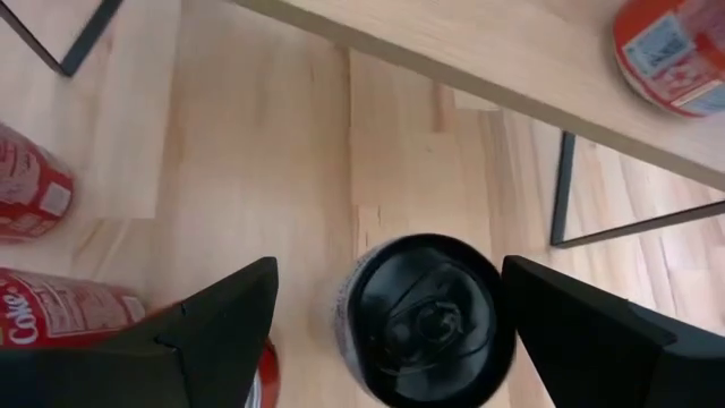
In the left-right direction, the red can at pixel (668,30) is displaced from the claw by 109 mm to the right.
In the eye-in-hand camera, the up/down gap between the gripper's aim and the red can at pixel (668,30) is 70 mm up.
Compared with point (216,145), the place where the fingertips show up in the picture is lower.
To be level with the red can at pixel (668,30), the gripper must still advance 60 mm.
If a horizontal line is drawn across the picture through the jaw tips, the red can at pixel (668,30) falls above it.
